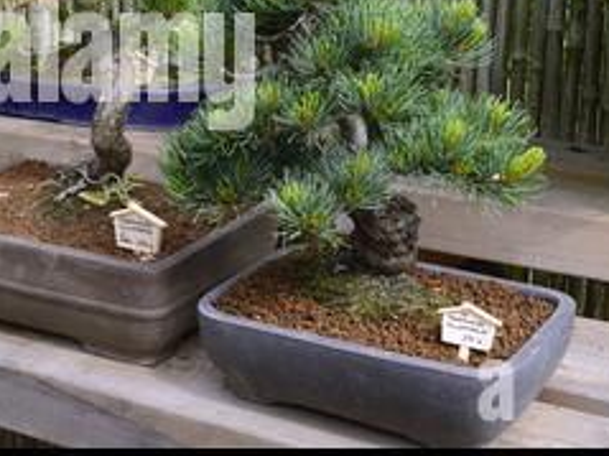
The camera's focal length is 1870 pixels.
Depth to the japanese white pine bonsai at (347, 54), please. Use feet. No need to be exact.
6ft

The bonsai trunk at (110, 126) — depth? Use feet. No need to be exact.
7ft

